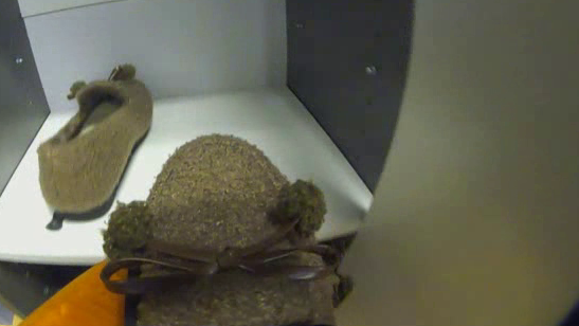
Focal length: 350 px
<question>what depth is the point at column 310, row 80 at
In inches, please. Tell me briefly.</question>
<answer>The point at column 310, row 80 sits about 16.3in away.</answer>
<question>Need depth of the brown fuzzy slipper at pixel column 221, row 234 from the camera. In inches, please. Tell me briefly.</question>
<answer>It's roughly 5.3in from the lens.</answer>
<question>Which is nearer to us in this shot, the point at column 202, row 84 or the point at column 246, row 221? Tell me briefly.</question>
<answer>The point at column 246, row 221, I think.</answer>
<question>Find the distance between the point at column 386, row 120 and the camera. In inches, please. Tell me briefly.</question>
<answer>About 10.9in from the camera.</answer>
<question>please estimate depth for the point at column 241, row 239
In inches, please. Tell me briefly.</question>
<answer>It's roughly 5.3in from the lens.</answer>
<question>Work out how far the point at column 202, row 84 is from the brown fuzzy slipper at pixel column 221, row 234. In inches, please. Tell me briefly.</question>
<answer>I get 14.8in.</answer>
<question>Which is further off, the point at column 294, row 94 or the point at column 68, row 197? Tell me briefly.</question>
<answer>The point at column 294, row 94 is farther.</answer>
